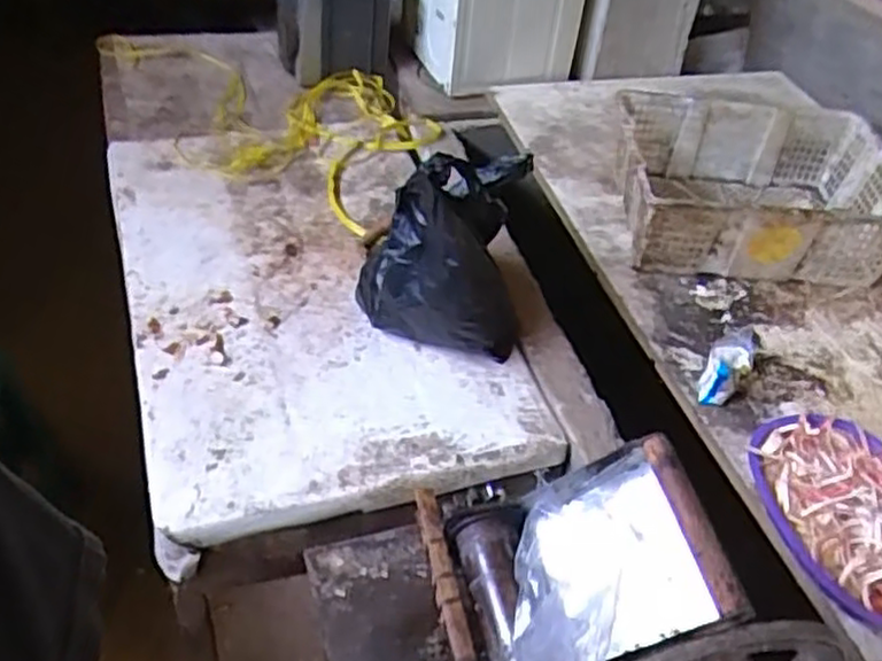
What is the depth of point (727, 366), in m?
1.187
